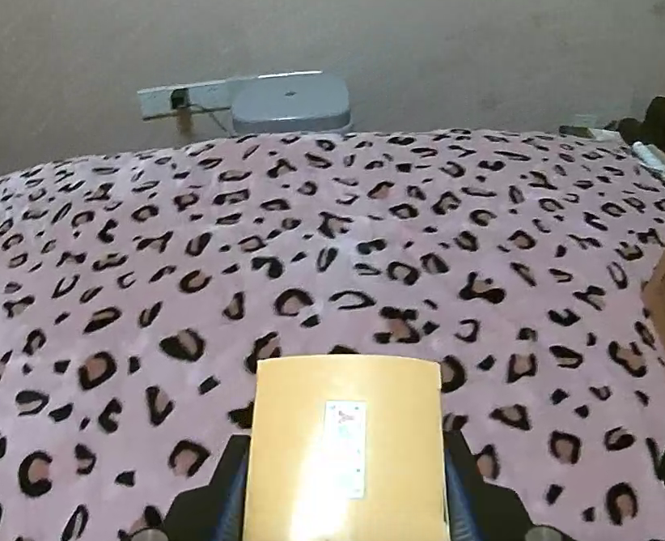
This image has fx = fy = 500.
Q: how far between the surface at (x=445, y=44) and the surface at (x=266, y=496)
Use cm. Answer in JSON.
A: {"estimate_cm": 134.0}
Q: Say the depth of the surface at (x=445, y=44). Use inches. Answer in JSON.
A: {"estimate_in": 48.1}
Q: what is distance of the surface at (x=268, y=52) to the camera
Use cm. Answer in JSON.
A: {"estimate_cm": 121.7}
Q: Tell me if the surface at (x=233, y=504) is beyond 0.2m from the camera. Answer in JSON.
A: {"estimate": false}
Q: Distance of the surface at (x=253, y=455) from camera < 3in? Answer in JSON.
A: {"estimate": false}
